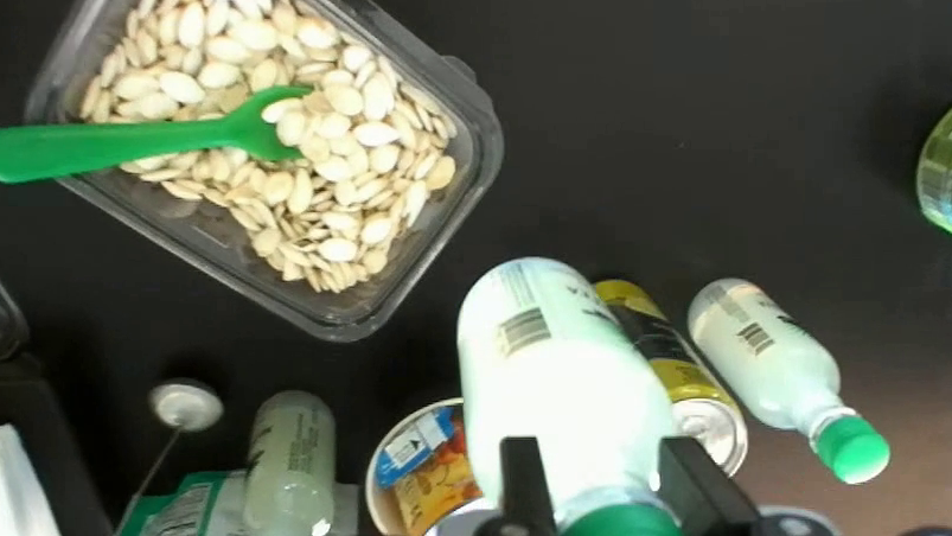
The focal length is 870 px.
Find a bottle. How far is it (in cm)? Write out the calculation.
Location: (779, 370)
Edges: (755, 416), (823, 348)
Apparent size = sqrt((823 - 755)^2 + (416 - 348)^2) = 96 px
Real size ≈ 4.7 cm
Distance from the camera = focal length * real size / apparent size = 870 * 4.7 / 96 = 42.6 cm
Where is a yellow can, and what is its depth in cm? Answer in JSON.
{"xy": [705, 408], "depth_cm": 40.1}
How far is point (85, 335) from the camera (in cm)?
49.1
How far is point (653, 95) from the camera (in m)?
0.457
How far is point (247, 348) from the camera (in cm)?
50.6
